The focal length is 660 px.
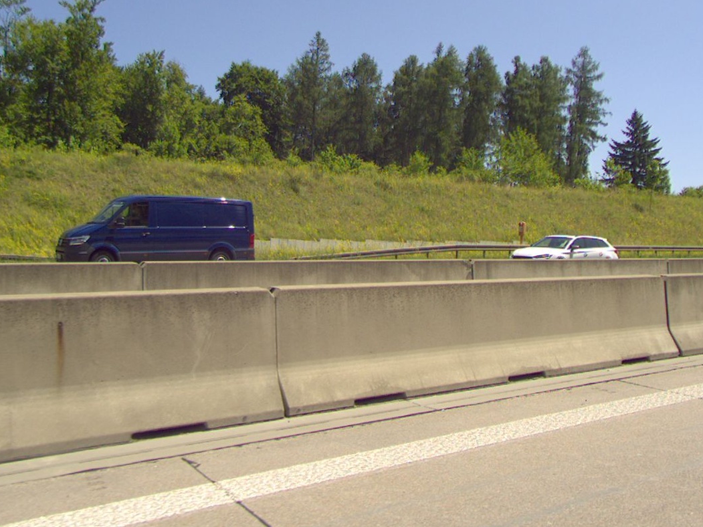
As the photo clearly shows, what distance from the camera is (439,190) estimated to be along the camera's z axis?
4669cm

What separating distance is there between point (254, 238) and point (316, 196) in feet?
60.9

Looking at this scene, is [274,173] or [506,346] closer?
[506,346]

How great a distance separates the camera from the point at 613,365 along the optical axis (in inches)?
310

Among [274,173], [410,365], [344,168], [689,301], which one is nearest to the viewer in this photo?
[410,365]

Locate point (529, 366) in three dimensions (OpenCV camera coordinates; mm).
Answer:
(1876, 1051, 7329)

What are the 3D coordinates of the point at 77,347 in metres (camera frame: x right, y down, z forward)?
(-1.95, 0.58, 4.55)

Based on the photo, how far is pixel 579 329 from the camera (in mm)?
8107

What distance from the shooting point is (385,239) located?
122ft

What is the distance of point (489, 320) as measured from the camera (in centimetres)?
720

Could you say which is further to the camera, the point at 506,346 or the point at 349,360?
the point at 506,346

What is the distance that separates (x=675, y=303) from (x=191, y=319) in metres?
7.08

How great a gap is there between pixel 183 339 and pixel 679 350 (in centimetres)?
676

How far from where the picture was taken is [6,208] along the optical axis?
26.8 meters

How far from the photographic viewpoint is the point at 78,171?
31.6m

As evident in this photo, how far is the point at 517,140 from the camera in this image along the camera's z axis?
5785cm

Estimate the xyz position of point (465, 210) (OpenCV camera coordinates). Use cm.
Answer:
(753, -345, 4493)

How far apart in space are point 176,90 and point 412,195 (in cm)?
2613

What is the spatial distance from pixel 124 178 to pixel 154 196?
6.37 feet

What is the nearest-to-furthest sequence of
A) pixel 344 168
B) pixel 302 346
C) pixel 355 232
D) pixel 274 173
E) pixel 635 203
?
pixel 302 346, pixel 355 232, pixel 274 173, pixel 344 168, pixel 635 203

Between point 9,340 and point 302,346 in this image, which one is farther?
point 302,346

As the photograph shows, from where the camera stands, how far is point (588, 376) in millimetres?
7130

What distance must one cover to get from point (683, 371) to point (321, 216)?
30.0 m
